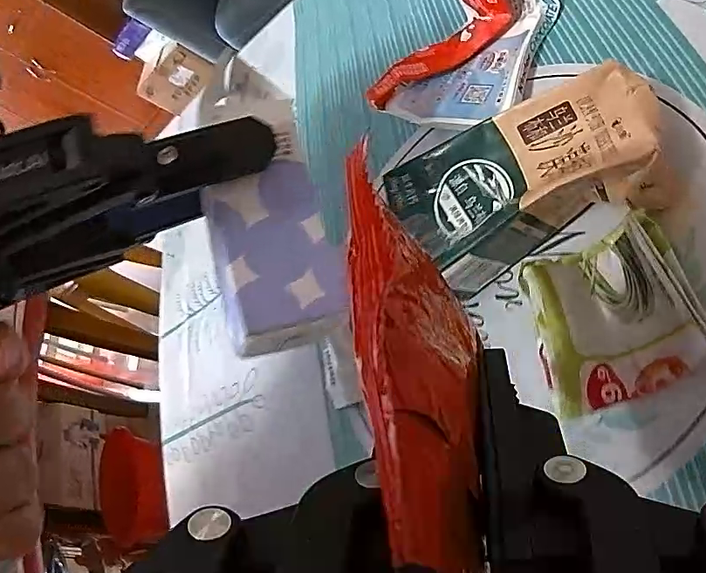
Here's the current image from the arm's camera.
Q1. What's the length of the vector from the surface at (274, 194) to the surface at (592, 385)?
A. 6.8 centimetres B. 19.8 centimetres C. 11.6 centimetres
A1. C.

Q2. I'm wondering how far the surface at (492, 150) is from the surface at (624, 172).
A. 9.1 centimetres B. 4.8 centimetres
A2. B.

Q3. Estimate the camera's range to the surface at (112, 85).
A. 328.6 centimetres B. 222.7 centimetres C. 150.9 centimetres D. 484.8 centimetres
A3. B.

Q4. Along the viewing direction, how far away is the surface at (492, 150)?
A. 18.0 centimetres B. 29.9 centimetres C. 49.8 centimetres
A4. A.

